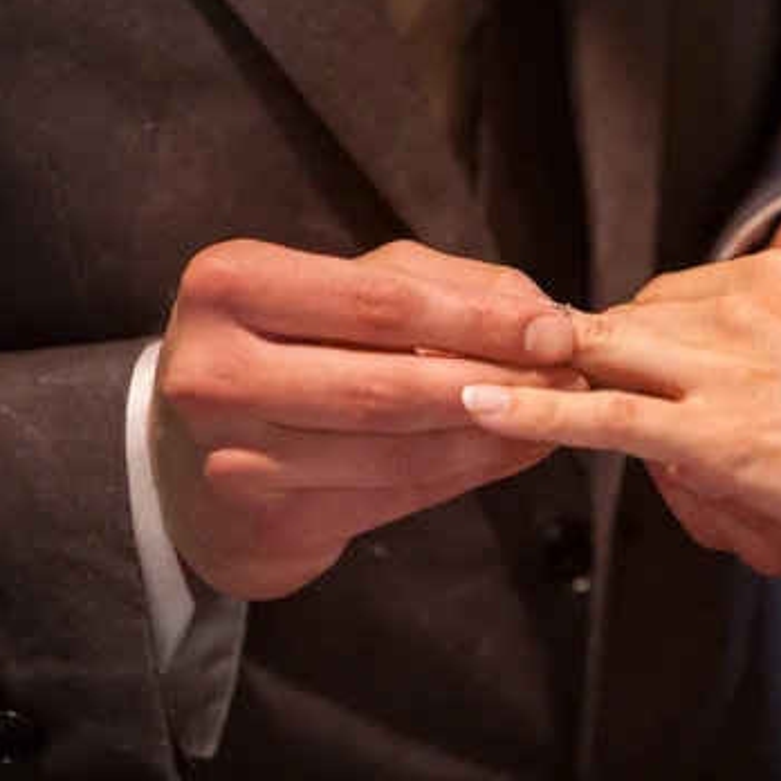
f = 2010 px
Question: State how much farther from the camera the spot at pixel (564,595) is than the spot at pixel (366,405). A rough figure will do.
Answer: How much farther the spot at pixel (564,595) is than the spot at pixel (366,405) from the camera: 6 inches.

Question: State how much farther from the camera the spot at pixel (577,207) is than the white dress shirt cuff at (178,598). A rough figure will do.
Answer: How much farther the spot at pixel (577,207) is than the white dress shirt cuff at (178,598) from the camera: 3 inches.

Question: Tell me the distance between the camera and the spot at pixel (443,613). A rough figure will do.
Answer: The spot at pixel (443,613) lies at roughly 23 inches from the camera.

Question: Calculate the distance from the white dress shirt cuff at (178,598) to the spot at pixel (443,613). A rough figure will do.
Answer: Going straight from the white dress shirt cuff at (178,598) to the spot at pixel (443,613) covers 4 inches.

Question: How far would I have to move to get from the spot at pixel (366,405) to the spot at pixel (564,595) in a straight line? A rough figure will do.
Answer: Straight-line distance, the spot at pixel (366,405) to the spot at pixel (564,595): 6 inches.

